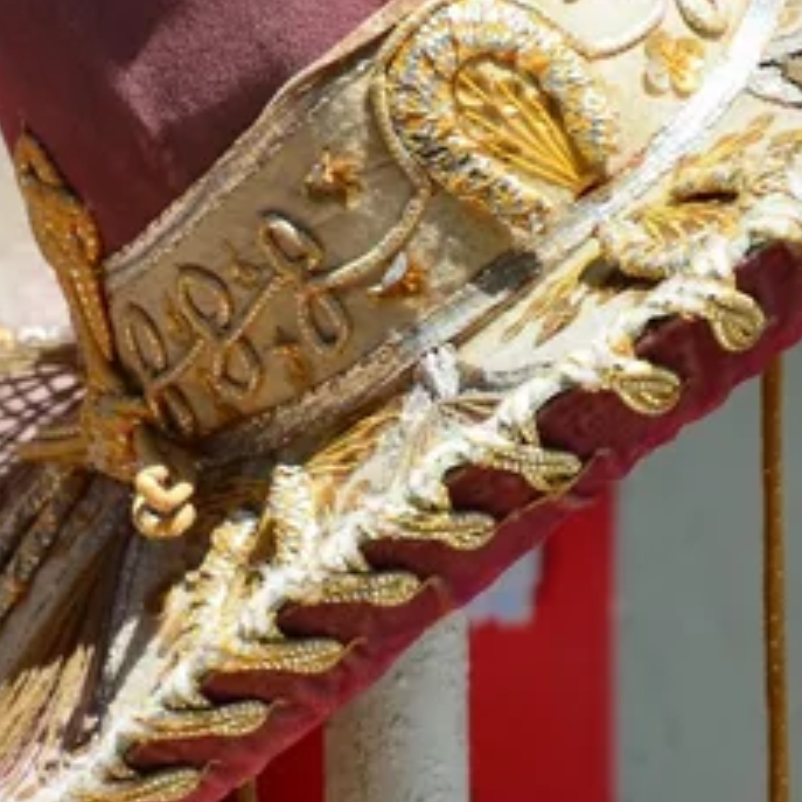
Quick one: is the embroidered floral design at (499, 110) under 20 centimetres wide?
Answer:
yes
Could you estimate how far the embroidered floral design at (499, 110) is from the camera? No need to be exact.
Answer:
Judging by eye, the embroidered floral design at (499, 110) is 109 centimetres from the camera.
